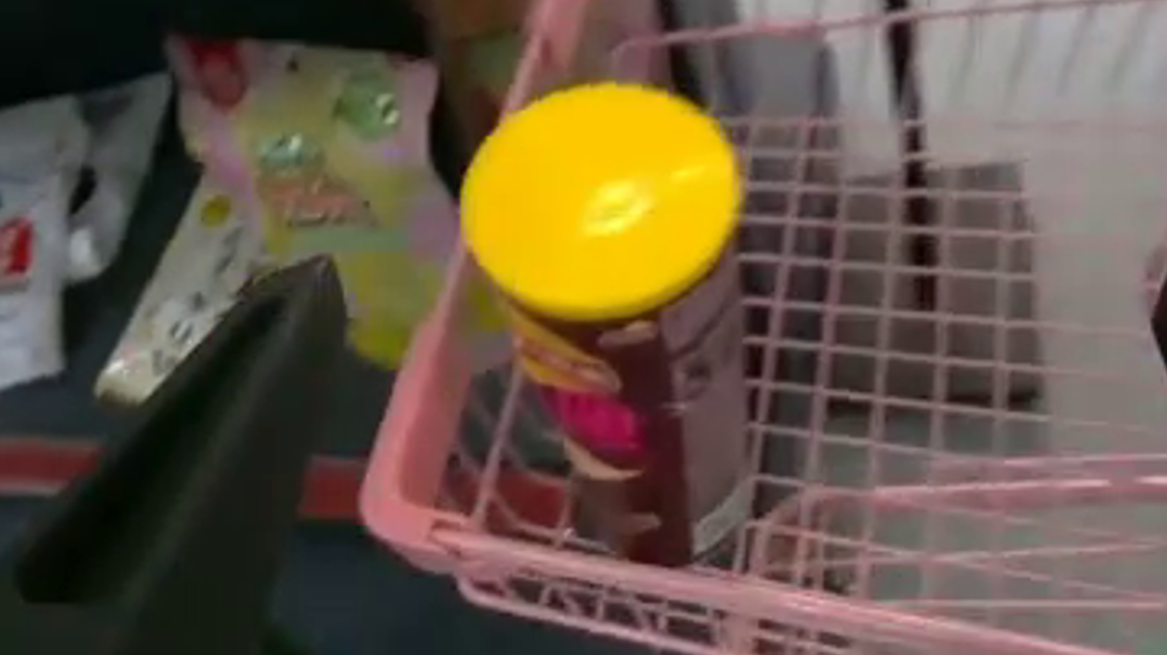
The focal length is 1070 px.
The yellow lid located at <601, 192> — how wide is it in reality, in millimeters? About 71 millimeters.
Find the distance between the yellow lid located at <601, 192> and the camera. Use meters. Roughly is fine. That's 0.28 meters.
